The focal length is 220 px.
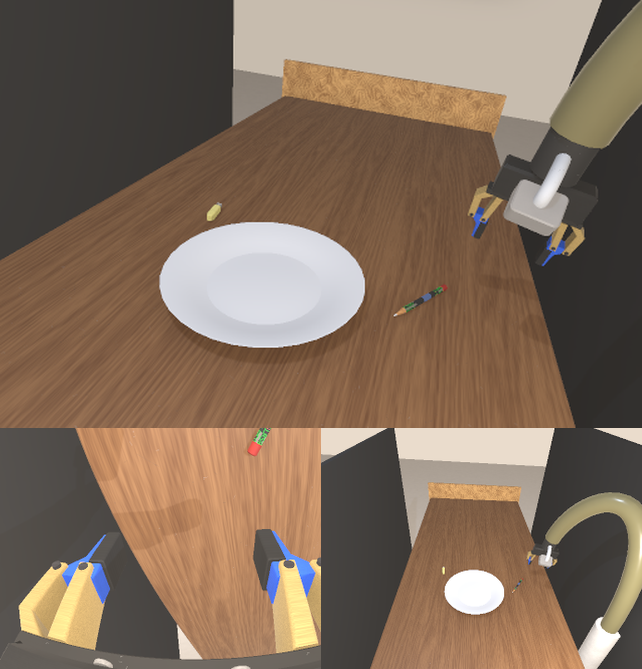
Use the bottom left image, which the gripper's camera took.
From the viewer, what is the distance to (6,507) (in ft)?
0.790

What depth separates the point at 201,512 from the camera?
188 mm

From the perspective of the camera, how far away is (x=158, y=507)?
0.186 m

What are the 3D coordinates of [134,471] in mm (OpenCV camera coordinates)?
(-22, -59, 164)

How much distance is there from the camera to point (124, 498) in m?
0.181

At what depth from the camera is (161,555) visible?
226 mm

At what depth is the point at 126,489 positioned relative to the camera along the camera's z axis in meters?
0.175

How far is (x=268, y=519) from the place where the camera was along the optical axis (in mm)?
191

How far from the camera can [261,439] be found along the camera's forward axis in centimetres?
13.2

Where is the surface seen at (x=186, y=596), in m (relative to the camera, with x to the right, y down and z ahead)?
(0.032, 0.063, 0.278)

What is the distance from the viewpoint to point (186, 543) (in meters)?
0.214

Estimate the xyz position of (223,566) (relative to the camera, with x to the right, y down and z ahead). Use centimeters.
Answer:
(7.0, 2.1, 23.7)
